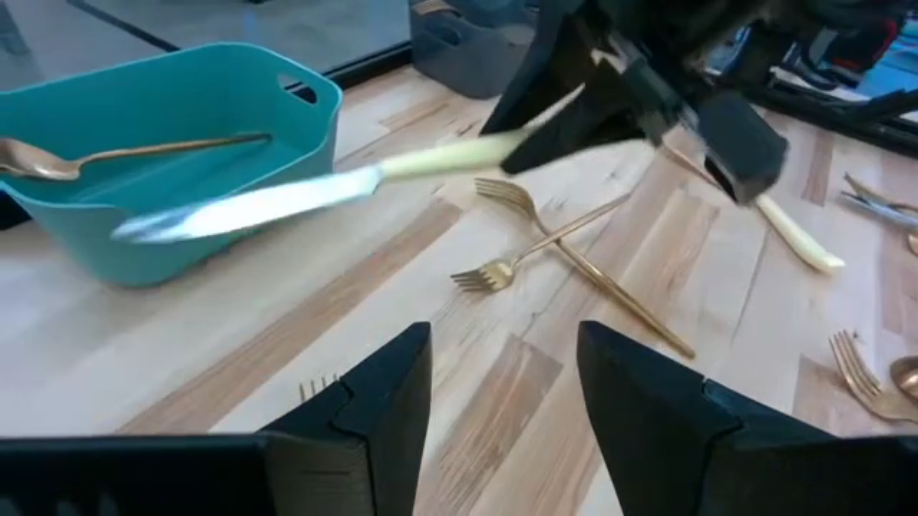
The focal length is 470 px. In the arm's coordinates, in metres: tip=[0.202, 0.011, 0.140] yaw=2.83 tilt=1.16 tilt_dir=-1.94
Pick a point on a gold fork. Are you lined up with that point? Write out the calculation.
Gold fork: pixel (887, 403)
Where the gripper would land if lowered straight down: below the image
Gap right in the image ≈ 0.291 m
Gap up in the image ≈ 0.089 m
Image right, in the arm's axes = (cos(yaw), sin(yaw)) = (cos(2.83), sin(2.83)) = (-0.952, 0.307)
Image up, in the arm's axes = (-sin(yaw), cos(yaw)) = (-0.307, -0.952)
Move = gap right * image right + gap up * image up = 0.291 * (-0.952, 0.307) + 0.089 * (-0.307, -0.952) = (-0.304, 0.005) m
Goal = tip + move = (0.202, 0.011) + (-0.304, 0.005) = (-0.102, 0.016) m
Length of the move = sqrt((-0.304)^2 + 0.005^2) = 0.304 m
Lined up (within 0.02 m)? 0.304 >= 0.02, so no
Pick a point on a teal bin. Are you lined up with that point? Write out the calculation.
Teal bin: pixel (205, 92)
Where the gripper would land if lowered straight down: below the image
Gap right in the image ≈ -0.216 m
Gap up in the image ≈ 0.312 m
Image right, in the arm's axes = (cos(yaw), sin(yaw)) = (cos(2.83), sin(2.83)) = (-0.952, 0.307)
Image up, in the arm's axes = (-sin(yaw), cos(yaw)) = (-0.307, -0.952)
Move = gap right * image right + gap up * image up = -0.216 * (-0.952, 0.307) + 0.312 * (-0.307, -0.952) = (0.110, -0.363) m
Goal = tip + move = (0.202, 0.011) + (0.110, -0.363) = (0.312, -0.352) m
Length of the move = sqrt(0.110^2 + (-0.363)^2) = 0.379 m
Lined up (within 0.02 m)? 0.379 >= 0.02, so no
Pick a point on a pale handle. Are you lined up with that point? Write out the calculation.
Pale handle: pixel (474, 155)
Where the gripper would land if lowered straight down: below the image
Gap right in the image ≈ -0.001 m
Gap up in the image ≈ 0.143 m
Image right, in the arm's axes = (cos(yaw), sin(yaw)) = (cos(2.83), sin(2.83)) = (-0.952, 0.307)
Image up, in the arm's axes = (-sin(yaw), cos(yaw)) = (-0.307, -0.952)
Move = gap right * image right + gap up * image up = -0.001 * (-0.952, 0.307) + 0.143 * (-0.307, -0.952) = (-0.043, -0.136) m
Goal = tip + move = (0.202, 0.011) + (-0.043, -0.136) = (0.159, -0.125) m
Length of the move = sqrt((-0.043)^2 + (-0.136)^2) = 0.143 m
Lined up (within 0.02 m)? 0.143 >= 0.02, so no
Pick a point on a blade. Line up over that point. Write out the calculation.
Blade: pixel (215, 217)
Where the gripper would land if lowered straight down: below the image
Gap right in the image ≈ -0.099 m
Gap up in the image ≈ 0.069 m
Image right, in the arm's axes = (cos(yaw), sin(yaw)) = (cos(2.83), sin(2.83)) = (-0.952, 0.307)
Image up, in the arm's axes = (-sin(yaw), cos(yaw)) = (-0.307, -0.952)
Move = gap right * image right + gap up * image up = -0.099 * (-0.952, 0.307) + 0.069 * (-0.307, -0.952) = (0.073, -0.096) m
Goal = tip + move = (0.202, 0.011) + (0.073, -0.096) = (0.275, -0.085) m
Length of the move = sqrt(0.073^2 + (-0.096)^2) = 0.121 m
Lined up already (within 0.02 m)? 0.121 >= 0.02, so no
